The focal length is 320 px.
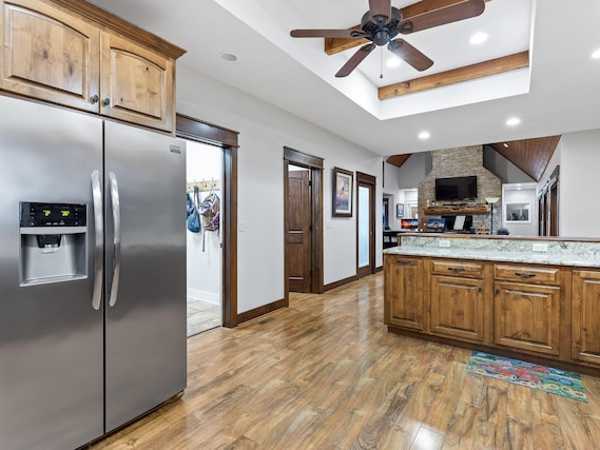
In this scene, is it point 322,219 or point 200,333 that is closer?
point 200,333

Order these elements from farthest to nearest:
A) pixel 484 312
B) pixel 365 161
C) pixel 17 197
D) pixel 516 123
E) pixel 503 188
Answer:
pixel 503 188 → pixel 365 161 → pixel 516 123 → pixel 484 312 → pixel 17 197

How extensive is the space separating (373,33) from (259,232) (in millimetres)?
2480

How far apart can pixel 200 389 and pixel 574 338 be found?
113 inches

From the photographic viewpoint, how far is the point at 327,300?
4.70m

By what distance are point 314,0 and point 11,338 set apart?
3038mm

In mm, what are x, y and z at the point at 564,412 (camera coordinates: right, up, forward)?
(1663, -1178, 1927)

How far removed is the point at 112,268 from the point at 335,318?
271 cm

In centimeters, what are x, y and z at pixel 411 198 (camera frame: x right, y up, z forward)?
(498, 117, 1395)

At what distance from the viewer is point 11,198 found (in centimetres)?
144

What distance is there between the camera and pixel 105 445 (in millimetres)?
1755

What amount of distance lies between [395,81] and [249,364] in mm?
3854

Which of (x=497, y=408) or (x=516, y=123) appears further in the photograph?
(x=516, y=123)

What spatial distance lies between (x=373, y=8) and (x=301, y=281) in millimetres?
3993

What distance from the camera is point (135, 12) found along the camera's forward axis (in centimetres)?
228

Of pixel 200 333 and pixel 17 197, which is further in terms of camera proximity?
pixel 200 333

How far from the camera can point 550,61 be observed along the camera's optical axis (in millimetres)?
2734

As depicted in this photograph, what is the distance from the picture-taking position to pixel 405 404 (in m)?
2.07

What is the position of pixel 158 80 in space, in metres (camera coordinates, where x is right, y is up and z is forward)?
(-0.89, 0.92, 2.07)

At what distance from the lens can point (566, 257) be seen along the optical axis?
2.65 m

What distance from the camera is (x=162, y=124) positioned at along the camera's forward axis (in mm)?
2106

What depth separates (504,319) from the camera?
2667 mm

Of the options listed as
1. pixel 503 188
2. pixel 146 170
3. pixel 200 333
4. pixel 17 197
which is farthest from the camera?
pixel 503 188
